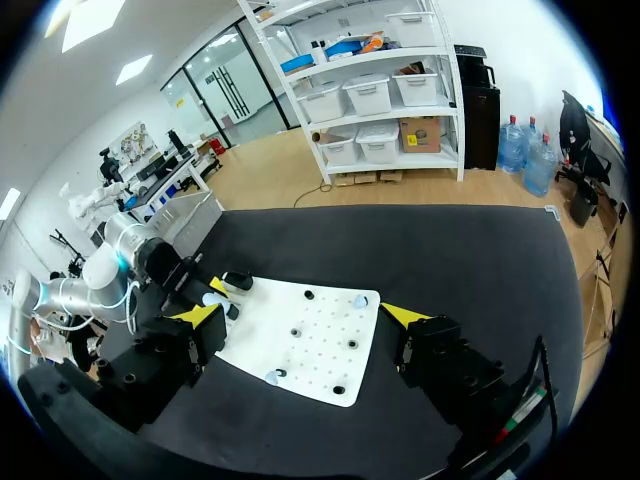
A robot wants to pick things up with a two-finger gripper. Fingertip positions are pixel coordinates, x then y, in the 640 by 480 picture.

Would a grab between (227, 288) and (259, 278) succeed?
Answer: No

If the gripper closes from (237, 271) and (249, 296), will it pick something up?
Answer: Yes

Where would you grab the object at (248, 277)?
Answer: [[247, 299], [249, 269]]

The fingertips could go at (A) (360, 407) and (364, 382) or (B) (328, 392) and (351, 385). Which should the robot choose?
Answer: B

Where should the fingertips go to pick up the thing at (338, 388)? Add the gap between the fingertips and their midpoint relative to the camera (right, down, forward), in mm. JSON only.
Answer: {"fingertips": [[335, 401], [344, 377]], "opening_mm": 33, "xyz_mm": [38, 182, 194]}

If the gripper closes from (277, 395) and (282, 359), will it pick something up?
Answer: Yes

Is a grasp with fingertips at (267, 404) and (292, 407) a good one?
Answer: No

